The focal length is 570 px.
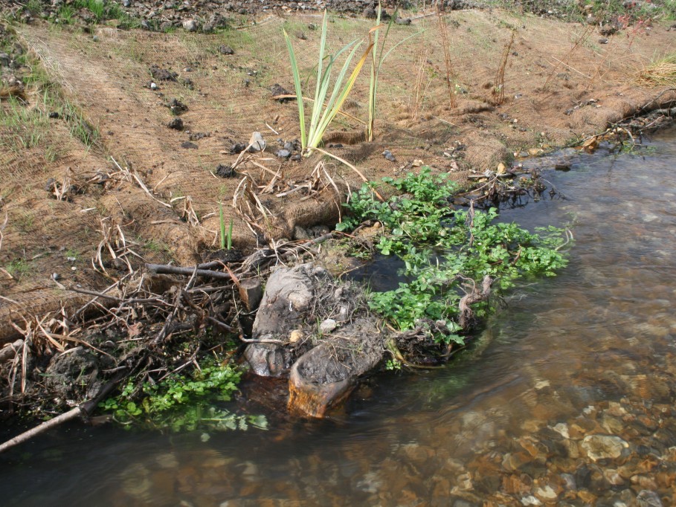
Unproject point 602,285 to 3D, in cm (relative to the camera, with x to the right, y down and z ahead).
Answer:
(168, 20, 361)

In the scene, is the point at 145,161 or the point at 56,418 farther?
the point at 145,161

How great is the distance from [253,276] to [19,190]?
5.04 ft

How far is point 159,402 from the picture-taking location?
2676 millimetres

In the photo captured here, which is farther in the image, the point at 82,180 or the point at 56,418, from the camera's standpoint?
the point at 82,180

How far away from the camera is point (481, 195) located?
15.6ft

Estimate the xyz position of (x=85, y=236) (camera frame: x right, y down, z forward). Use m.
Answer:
(-1.46, -0.10, 3.32)

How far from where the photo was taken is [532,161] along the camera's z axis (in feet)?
18.4

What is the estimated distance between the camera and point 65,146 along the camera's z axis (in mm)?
3911

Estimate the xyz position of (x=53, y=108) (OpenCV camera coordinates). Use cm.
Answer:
(-208, -106, 421)

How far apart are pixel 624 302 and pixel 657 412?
946mm

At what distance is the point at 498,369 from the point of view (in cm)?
294

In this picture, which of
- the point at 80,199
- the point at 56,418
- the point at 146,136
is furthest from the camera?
the point at 146,136

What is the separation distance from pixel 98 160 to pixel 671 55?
24.0 feet

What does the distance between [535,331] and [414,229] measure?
1.24 meters

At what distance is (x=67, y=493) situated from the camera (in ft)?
7.46

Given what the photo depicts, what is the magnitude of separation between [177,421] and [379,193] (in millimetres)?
2435

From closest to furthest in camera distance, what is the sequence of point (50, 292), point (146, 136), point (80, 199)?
point (50, 292), point (80, 199), point (146, 136)

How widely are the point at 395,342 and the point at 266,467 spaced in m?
0.93

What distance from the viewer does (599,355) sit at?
118 inches

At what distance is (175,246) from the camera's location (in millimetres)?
3416

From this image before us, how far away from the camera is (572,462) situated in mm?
2395

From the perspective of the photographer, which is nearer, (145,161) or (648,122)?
(145,161)
